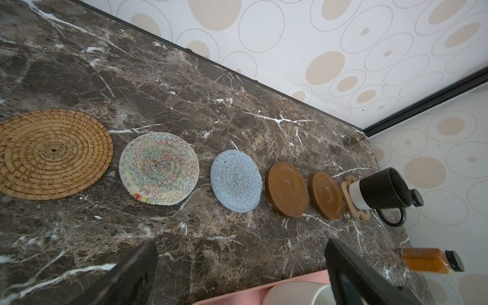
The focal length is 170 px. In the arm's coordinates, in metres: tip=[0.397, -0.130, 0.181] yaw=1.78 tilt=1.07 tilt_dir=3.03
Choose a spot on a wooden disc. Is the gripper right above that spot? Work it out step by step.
Wooden disc: at (287, 193)
Going straight down, the gripper lands at: (174, 255)
Gap right in the picture ≈ 0.203 m
Gap up in the picture ≈ 0.104 m
Picture right, in the arm's axes = (cos(yaw), sin(yaw)) = (cos(1.78), sin(1.78)) = (-0.208, 0.978)
Picture up, in the arm's axes = (-sin(yaw), cos(yaw)) = (-0.978, -0.208)
Move = gap right * picture right + gap up * picture up = 0.203 * (-0.208, 0.978) + 0.104 * (-0.978, -0.208) = (-0.144, 0.177) m
Goal = tip + move = (0.397, -0.130) + (-0.144, 0.177) = (0.253, 0.047) m
Length of the move = sqrt((-0.144)^2 + 0.177^2) = 0.228 m
Lined up (within 0.02 m)? 0.228 >= 0.02, so no
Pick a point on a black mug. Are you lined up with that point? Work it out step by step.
Black mug: at (382, 191)
Going straight down, the gripper lands at: (174, 255)
Gap right in the picture ≈ 0.425 m
Gap up in the picture ≈ 0.118 m
Picture right, in the arm's axes = (cos(yaw), sin(yaw)) = (cos(1.78), sin(1.78)) = (-0.208, 0.978)
Picture up, in the arm's axes = (-sin(yaw), cos(yaw)) = (-0.978, -0.208)
Move = gap right * picture right + gap up * picture up = 0.425 * (-0.208, 0.978) + 0.118 * (-0.978, -0.208) = (-0.204, 0.391) m
Goal = tip + move = (0.397, -0.130) + (-0.204, 0.391) = (0.193, 0.261) m
Length of the move = sqrt((-0.204)^2 + 0.391^2) = 0.441 m
Lined up (within 0.02 m)? 0.441 >= 0.02, so no
